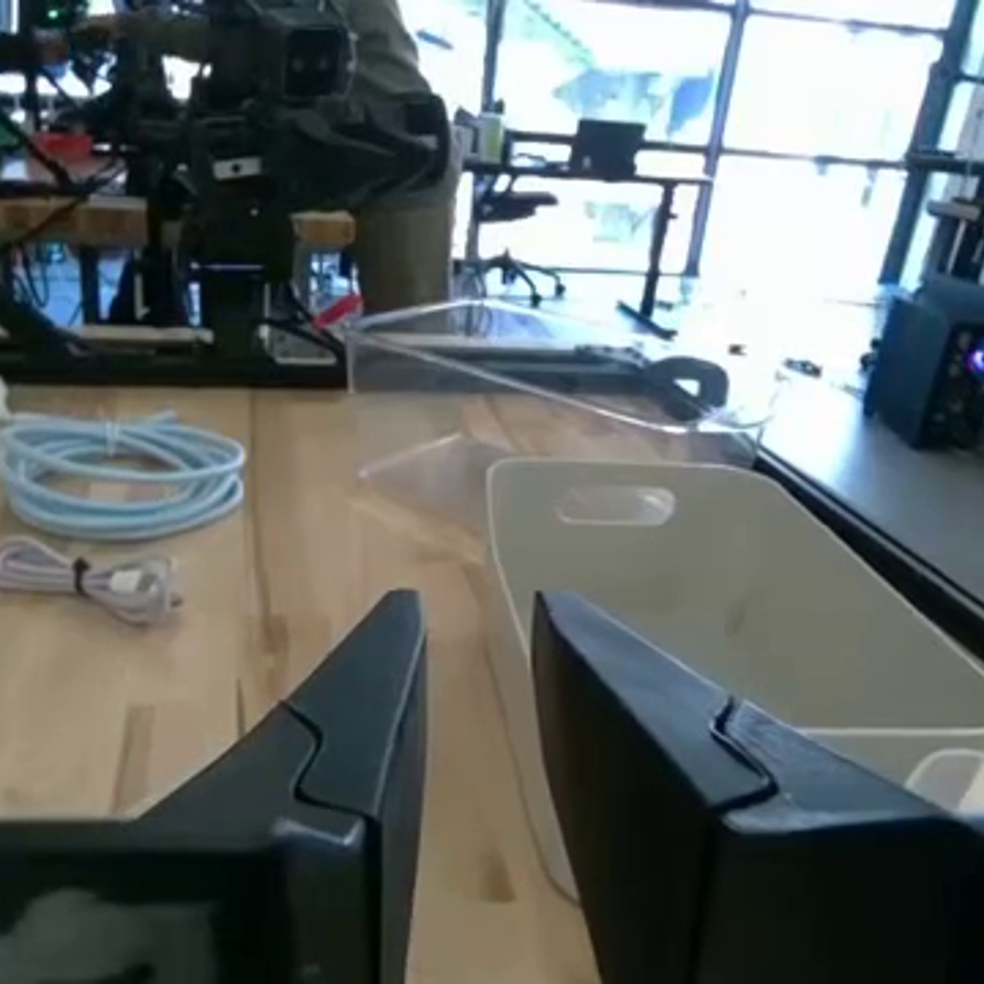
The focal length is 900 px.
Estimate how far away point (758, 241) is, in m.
4.317
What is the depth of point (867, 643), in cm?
33.4
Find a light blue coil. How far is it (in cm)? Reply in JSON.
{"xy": [50, 449], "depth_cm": 54.5}
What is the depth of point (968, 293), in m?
3.140
